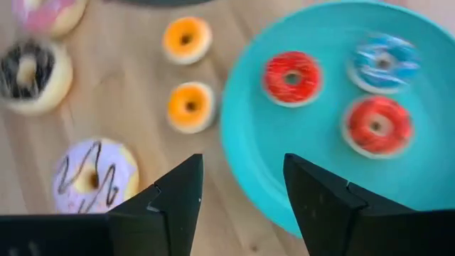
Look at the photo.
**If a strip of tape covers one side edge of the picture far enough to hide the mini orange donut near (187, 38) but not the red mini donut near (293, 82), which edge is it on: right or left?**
Left

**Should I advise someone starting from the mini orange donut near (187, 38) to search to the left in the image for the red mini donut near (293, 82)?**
No

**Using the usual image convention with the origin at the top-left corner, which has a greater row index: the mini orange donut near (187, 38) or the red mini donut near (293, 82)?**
The red mini donut

